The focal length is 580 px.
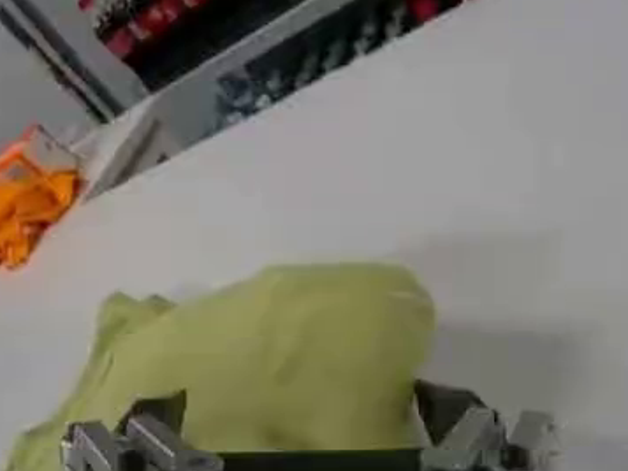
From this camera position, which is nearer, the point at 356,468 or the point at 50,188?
the point at 356,468

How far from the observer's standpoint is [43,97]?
226.2cm

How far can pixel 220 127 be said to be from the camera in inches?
53.20

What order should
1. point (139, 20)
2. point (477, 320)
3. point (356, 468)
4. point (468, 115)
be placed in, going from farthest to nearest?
point (139, 20)
point (468, 115)
point (477, 320)
point (356, 468)

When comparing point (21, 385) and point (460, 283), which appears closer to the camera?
point (460, 283)

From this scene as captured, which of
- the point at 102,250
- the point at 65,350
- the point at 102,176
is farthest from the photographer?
the point at 102,176

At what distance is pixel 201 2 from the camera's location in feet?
3.615

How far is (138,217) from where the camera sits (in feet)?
1.990

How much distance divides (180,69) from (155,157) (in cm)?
31.9

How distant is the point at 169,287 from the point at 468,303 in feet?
0.857

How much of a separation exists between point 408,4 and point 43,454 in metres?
0.989

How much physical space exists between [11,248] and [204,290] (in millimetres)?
520

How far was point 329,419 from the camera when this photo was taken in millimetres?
233

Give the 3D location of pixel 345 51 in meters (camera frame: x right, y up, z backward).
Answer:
(0.062, 0.365, -1.197)

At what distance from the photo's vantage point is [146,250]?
0.530 m

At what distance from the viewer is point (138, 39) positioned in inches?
47.00

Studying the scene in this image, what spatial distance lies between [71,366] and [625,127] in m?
0.419

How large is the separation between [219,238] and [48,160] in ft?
1.973

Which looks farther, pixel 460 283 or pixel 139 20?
pixel 139 20

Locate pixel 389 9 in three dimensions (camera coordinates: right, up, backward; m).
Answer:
(0.149, 0.445, -1.195)

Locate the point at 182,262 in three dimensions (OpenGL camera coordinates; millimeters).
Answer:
(-107, -23, -470)

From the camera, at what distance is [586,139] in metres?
0.298

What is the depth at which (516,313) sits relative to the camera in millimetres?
248
